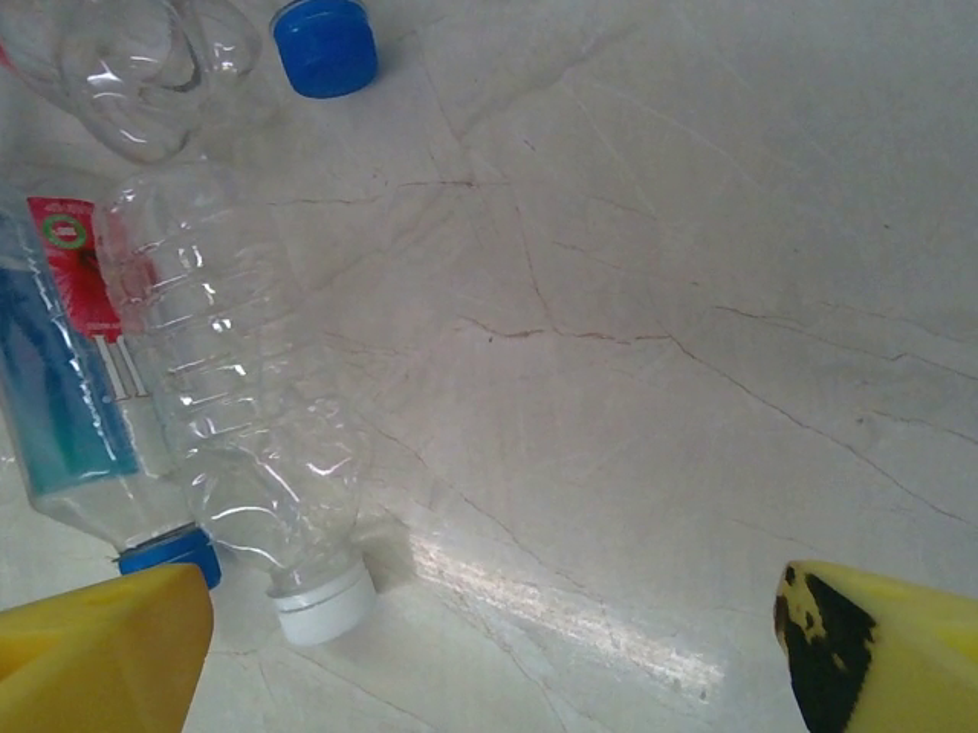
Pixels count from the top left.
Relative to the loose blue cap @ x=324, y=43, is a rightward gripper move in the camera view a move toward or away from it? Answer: away from
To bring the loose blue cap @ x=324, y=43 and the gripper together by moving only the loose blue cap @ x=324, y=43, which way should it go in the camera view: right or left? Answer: right
